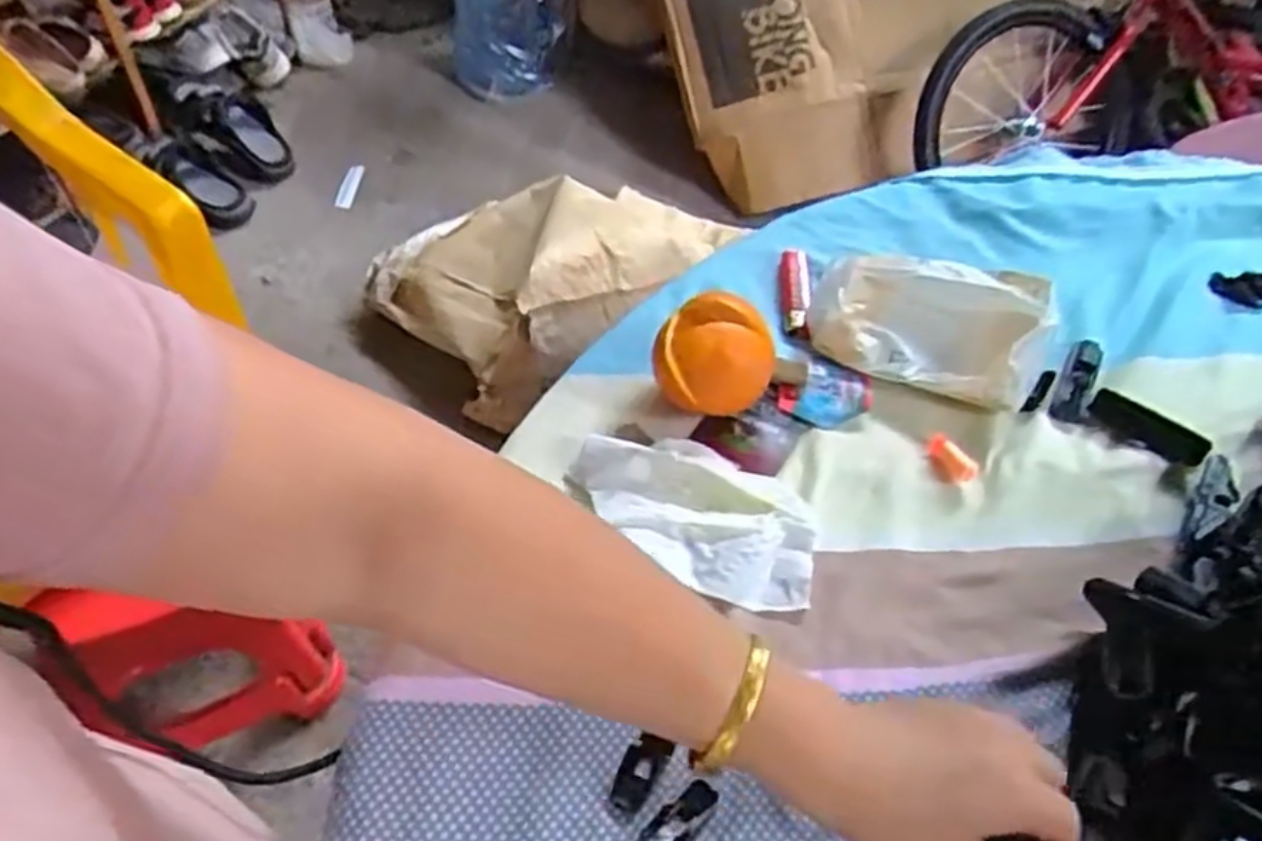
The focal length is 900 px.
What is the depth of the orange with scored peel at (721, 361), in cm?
56.6
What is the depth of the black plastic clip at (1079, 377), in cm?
60.8
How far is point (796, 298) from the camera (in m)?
0.634
